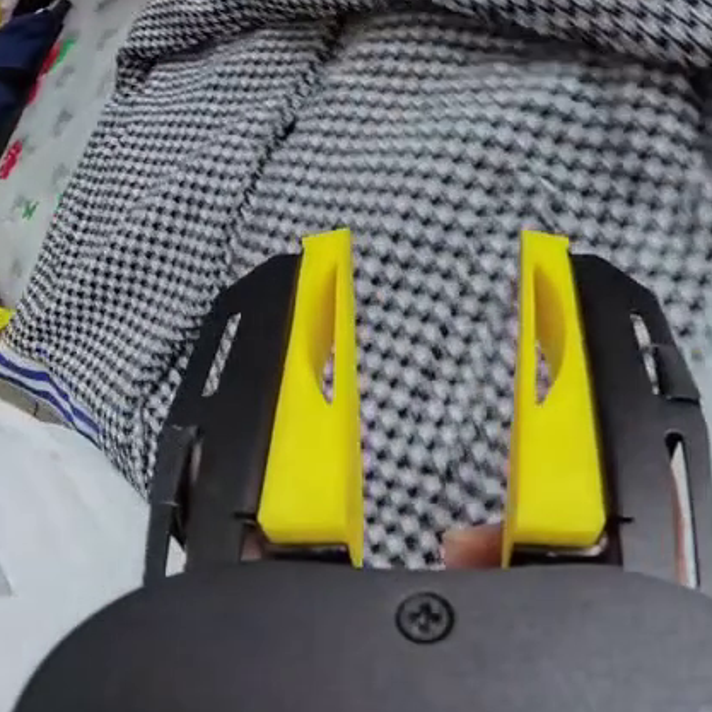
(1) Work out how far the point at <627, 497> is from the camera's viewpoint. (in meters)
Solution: Roughly 0.063 meters.
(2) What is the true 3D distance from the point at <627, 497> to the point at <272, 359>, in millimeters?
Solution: My estimate is 63 millimeters.
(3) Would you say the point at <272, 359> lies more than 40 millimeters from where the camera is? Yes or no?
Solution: Yes
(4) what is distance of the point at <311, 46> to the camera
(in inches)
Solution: It's 11.4 inches away.
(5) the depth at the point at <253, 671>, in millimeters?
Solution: About 49 millimeters.
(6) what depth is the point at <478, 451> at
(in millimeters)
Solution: About 213 millimeters.
